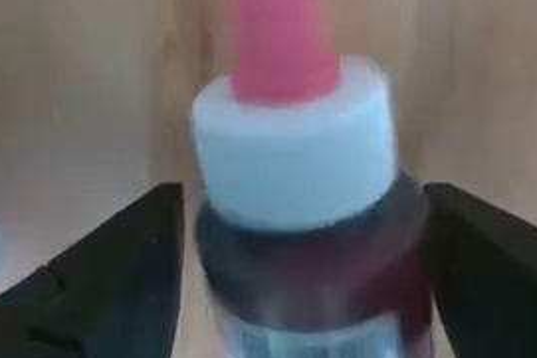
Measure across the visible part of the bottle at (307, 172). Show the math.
True size ≈ 2.7 cm
Endpoints: (202, 177), (396, 169)
Apparent size = √((396 − 202)² + (177 − 169)²) = 194 px
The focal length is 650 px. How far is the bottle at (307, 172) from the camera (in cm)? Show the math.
Depth = focal length × true size / apparent size = 650 × 2.7 / 194 = 9.0 cm
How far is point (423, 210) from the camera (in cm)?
9.4
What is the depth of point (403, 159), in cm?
11.1
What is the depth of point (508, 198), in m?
0.115
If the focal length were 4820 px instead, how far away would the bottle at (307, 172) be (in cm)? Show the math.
Depth = focal length × true size / apparent size = 4820 × 2.7 / 194 = 67.1 cm
